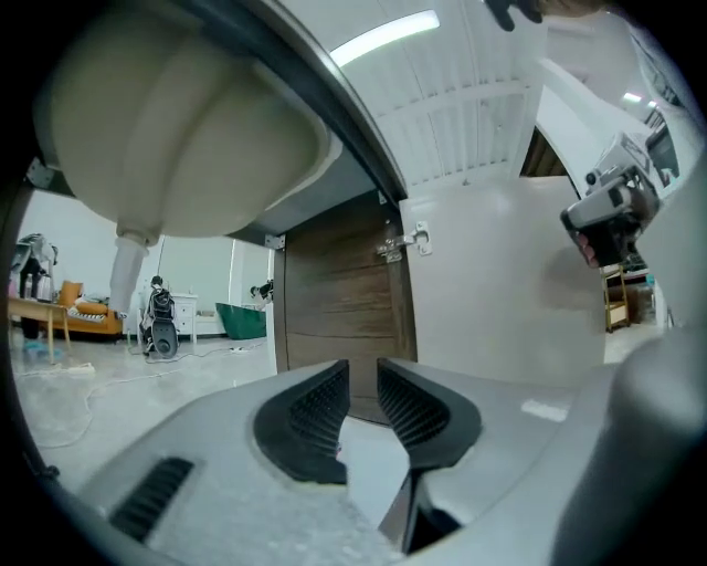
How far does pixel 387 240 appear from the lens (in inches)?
12.50

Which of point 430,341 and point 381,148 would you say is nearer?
point 381,148

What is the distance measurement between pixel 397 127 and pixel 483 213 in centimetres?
275.5

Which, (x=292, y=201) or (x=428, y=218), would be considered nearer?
(x=428, y=218)

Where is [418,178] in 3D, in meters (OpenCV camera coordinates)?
(1.235, -2.091, 3.032)

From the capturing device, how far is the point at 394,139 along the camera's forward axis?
2149 mm

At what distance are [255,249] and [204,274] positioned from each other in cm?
146.3

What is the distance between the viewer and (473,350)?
8.81 inches

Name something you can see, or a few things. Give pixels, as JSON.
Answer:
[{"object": "white sink bowl", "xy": [167, 123]}]

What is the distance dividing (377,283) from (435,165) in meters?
3.507

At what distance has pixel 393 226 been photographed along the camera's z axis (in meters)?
0.316

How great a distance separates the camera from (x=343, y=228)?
0.386 metres

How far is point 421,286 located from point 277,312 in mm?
438

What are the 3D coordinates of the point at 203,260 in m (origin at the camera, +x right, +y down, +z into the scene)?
(-3.330, -0.420, 2.839)

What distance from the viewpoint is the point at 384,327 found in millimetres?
307

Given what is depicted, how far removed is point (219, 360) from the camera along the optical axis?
134.1 cm

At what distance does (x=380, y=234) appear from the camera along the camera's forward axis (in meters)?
0.330

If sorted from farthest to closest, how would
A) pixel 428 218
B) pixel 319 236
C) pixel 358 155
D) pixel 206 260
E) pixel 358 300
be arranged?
pixel 206 260
pixel 319 236
pixel 358 300
pixel 428 218
pixel 358 155
